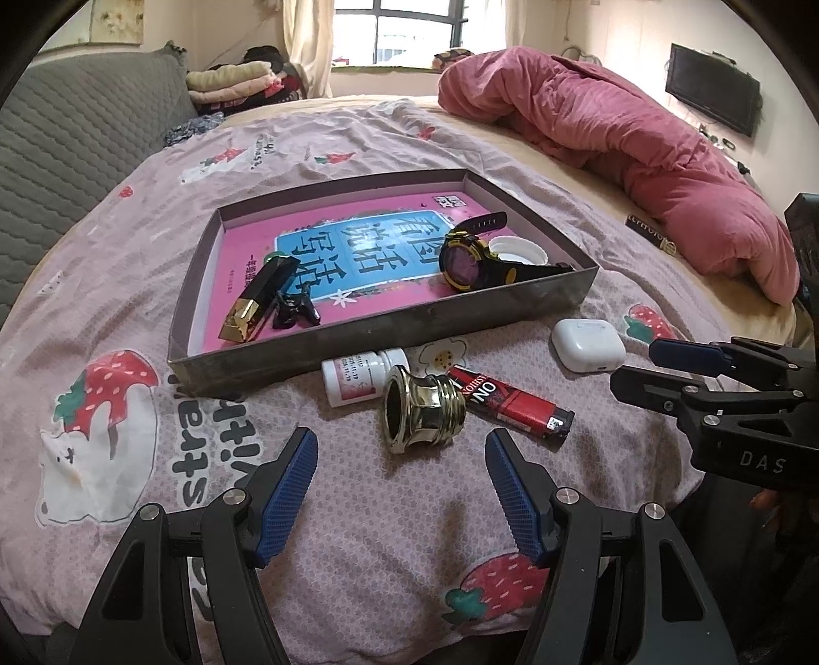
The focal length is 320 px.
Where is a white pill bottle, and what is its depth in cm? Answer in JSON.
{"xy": [359, 376], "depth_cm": 16.4}
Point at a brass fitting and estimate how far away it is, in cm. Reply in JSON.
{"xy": [422, 409], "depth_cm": 13.7}
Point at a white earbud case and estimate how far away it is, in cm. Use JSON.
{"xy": [588, 342], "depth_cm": 19.3}
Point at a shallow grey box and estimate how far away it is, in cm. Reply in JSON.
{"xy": [390, 335], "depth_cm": 17.9}
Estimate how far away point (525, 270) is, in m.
0.204
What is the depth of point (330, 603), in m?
0.106
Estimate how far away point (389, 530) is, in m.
0.129
